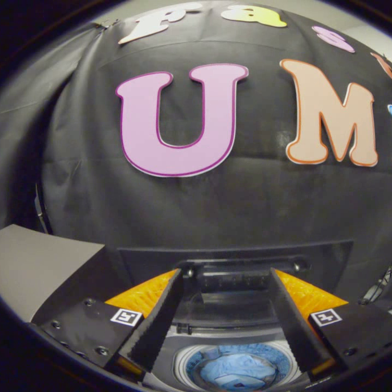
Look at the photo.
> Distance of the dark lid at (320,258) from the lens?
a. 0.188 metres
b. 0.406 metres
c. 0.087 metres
a. 0.188 metres
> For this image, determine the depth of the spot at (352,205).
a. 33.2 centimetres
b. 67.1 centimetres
a. 33.2 centimetres
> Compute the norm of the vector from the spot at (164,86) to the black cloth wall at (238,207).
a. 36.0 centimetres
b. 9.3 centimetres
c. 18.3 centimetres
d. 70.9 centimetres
a. 36.0 centimetres
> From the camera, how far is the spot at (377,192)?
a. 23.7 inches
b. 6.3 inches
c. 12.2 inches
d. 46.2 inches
c. 12.2 inches
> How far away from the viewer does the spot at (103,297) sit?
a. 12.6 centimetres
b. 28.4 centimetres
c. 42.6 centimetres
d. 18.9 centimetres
d. 18.9 centimetres
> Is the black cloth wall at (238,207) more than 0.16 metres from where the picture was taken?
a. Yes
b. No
a. Yes
